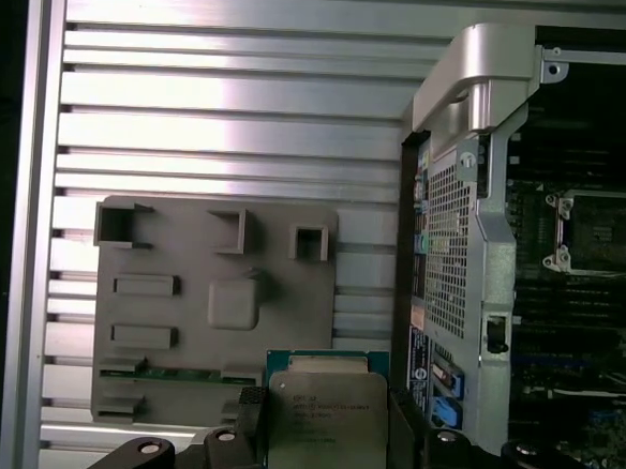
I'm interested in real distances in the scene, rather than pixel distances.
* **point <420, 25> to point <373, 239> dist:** 8 inches
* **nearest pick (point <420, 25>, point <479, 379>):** Point <479, 379>
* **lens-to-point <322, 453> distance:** 6 inches
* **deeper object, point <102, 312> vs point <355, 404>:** Point <102, 312>
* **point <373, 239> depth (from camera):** 16 inches
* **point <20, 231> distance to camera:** 15 inches
